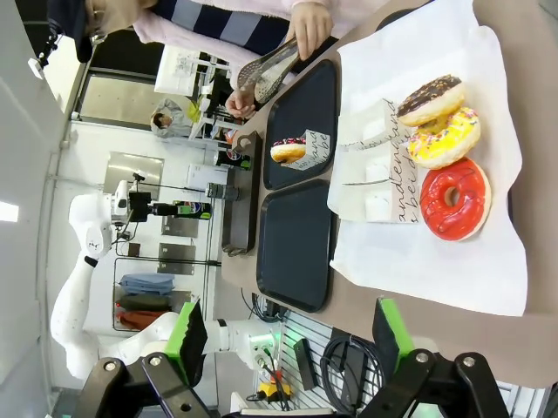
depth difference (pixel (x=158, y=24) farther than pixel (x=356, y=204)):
22.8 cm
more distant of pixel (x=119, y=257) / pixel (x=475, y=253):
pixel (x=119, y=257)
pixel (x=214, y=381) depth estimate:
318.0 cm
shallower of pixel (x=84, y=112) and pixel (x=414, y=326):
pixel (x=414, y=326)
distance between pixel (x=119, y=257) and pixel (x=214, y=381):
169.5 cm
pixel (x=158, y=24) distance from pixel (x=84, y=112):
289.9 cm
